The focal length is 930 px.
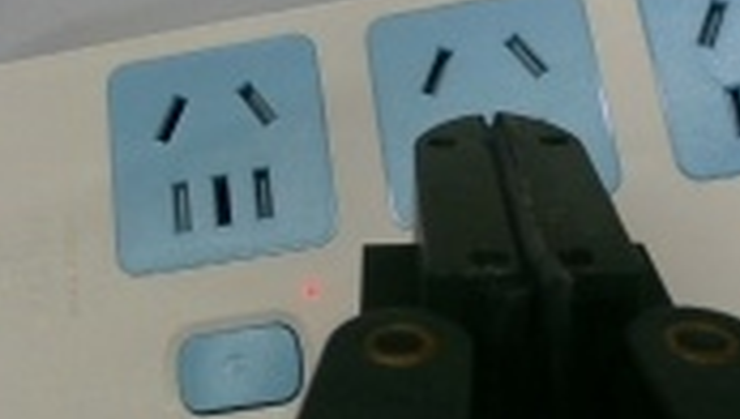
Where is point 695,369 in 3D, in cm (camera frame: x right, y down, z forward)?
(2.4, 1.2, 6.8)

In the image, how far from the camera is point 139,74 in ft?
0.49

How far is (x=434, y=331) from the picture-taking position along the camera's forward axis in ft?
0.24

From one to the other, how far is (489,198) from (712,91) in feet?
0.20

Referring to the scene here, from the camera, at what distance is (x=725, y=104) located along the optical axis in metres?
0.13

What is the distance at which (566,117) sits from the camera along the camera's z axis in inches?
5.38

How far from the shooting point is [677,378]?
0.222 ft

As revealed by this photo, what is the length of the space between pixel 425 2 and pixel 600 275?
78 millimetres

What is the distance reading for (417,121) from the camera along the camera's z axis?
140mm

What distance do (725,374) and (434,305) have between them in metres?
0.02

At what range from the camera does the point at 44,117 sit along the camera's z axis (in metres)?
0.15

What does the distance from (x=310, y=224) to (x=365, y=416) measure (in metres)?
0.08

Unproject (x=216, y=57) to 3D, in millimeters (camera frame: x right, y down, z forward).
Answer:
(-24, -24, 148)

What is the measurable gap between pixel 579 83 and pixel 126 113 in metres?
0.07

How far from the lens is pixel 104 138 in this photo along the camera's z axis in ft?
0.49

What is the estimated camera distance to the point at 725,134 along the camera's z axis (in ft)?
0.43

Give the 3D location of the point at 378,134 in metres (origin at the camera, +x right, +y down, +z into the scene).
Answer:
(0.001, -0.012, 0.141)

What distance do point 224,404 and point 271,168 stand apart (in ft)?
0.11
